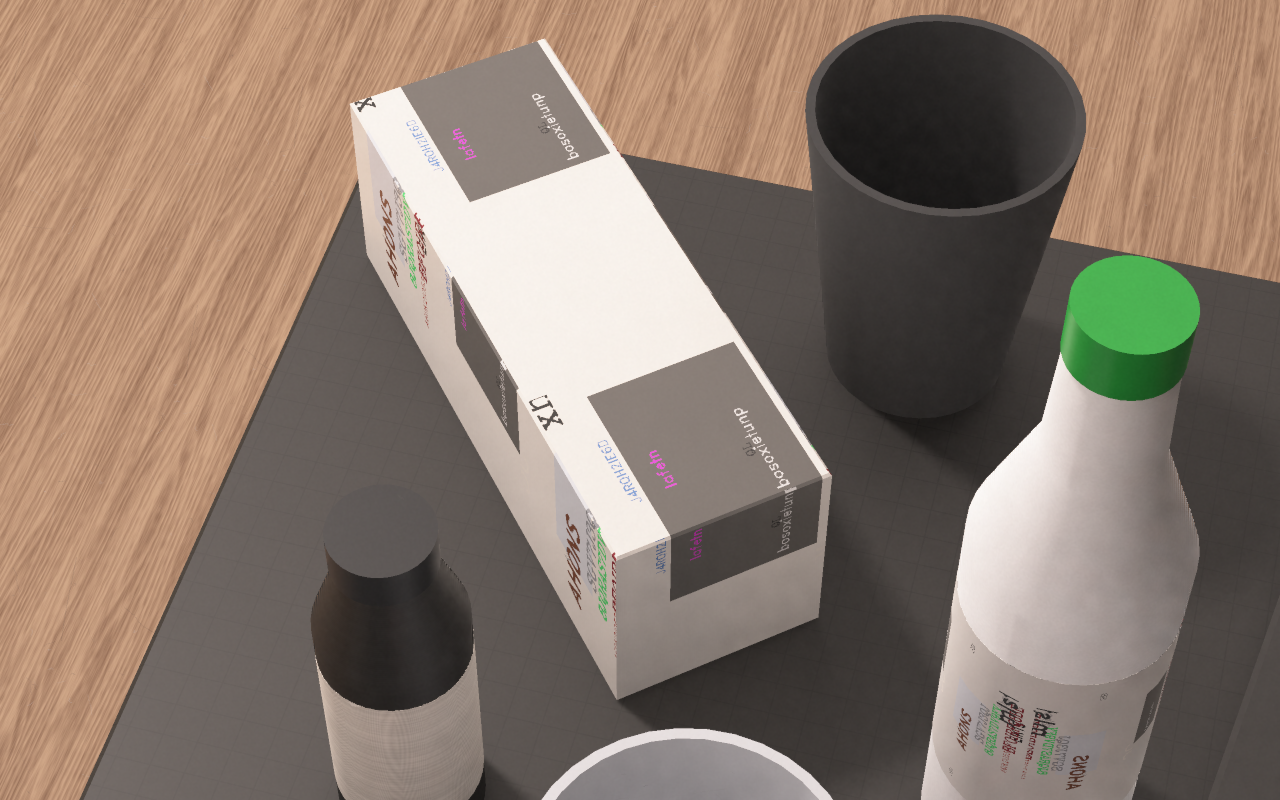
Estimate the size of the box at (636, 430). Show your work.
Physical size: about 21.3 cm
Endpoints: (436, 75), (755, 642)
Size in the image = sqrt((755 - 436)^2 + (642 - 75)^2) = 651 px
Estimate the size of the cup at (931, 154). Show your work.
Physical size: about 13.0 cm
Endpoints: (847, 389), (980, 20)
Size in the image = sqrt((980 - 847)^2 + (389 - 20)^2) = 392 px
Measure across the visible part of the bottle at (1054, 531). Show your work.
Physical size: about 5.9 cm
Endpoints: (967, 517), (1198, 555)
Size in the image = sqrt((1198 - 967)^2 + (555 - 517)^2) = 234 px
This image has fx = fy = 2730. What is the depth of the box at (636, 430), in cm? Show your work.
Depth = focal length * physical size / size in the image = 2730 * 21.3 / 651 = 89.3 cm
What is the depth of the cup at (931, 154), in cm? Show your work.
Depth = focal length * physical size / size in the image = 2730 * 13.0 / 392 = 90.5 cm
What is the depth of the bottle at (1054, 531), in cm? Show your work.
Depth = focal length * physical size / size in the image = 2730 * 5.9 / 234 = 68.8 cm
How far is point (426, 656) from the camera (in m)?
0.729
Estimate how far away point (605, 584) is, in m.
0.796
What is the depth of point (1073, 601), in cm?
68.0
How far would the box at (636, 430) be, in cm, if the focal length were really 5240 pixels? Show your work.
Depth = focal length * physical size / size in the image = 5240 * 21.3 / 651 = 171.4 cm
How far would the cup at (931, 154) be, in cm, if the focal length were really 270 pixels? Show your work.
Depth = focal length * physical size / size in the image = 270 * 13.0 / 392 = 9.0 cm
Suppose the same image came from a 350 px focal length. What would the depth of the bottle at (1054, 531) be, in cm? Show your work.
Depth = focal length * physical size / size in the image = 350 * 5.9 / 234 = 8.8 cm
